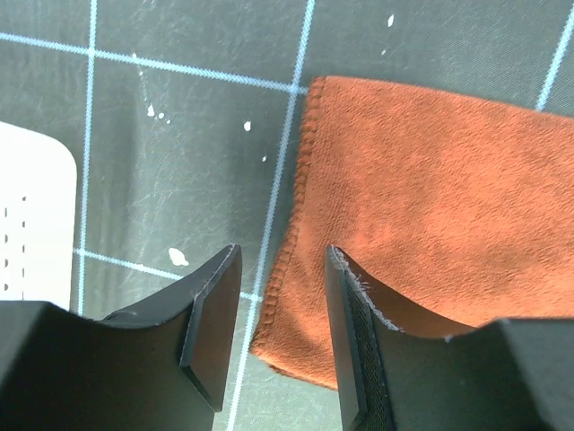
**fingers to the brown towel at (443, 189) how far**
7.4 centimetres.

